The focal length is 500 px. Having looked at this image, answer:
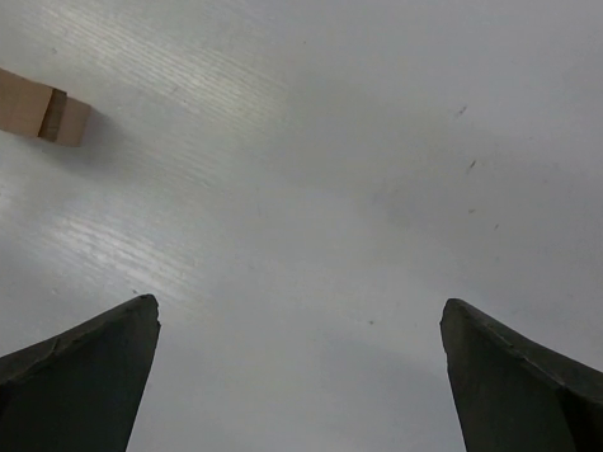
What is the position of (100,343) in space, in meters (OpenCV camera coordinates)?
(-0.045, 0.026, 0.112)

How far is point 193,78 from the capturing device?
0.332 metres

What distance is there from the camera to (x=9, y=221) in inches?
13.62

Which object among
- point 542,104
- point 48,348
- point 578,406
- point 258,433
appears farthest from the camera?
point 258,433

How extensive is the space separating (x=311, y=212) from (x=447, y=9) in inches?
6.15

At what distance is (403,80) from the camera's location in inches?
12.77

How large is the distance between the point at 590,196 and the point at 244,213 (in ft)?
0.753

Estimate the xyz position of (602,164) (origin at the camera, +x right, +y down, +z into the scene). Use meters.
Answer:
(0.197, -0.040, 0.320)

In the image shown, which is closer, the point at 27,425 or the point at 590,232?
the point at 27,425

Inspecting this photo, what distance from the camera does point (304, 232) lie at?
33.5 cm

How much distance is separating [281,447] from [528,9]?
33.6 centimetres

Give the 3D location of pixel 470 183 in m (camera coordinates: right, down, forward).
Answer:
(0.111, -0.028, 0.326)

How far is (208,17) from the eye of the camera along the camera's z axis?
12.95 inches

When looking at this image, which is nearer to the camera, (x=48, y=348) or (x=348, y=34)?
(x=48, y=348)

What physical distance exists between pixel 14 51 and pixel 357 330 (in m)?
0.295

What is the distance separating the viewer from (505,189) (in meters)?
0.325

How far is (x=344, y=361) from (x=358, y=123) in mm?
160

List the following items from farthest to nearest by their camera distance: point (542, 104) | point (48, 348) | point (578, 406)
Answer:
point (542, 104)
point (48, 348)
point (578, 406)

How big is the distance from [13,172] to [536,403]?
0.358m

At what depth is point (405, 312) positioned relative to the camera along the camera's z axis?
1.097 feet

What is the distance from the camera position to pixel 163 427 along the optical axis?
0.350 m

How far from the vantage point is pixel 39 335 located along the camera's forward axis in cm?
35.0

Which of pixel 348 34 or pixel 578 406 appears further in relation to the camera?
pixel 348 34
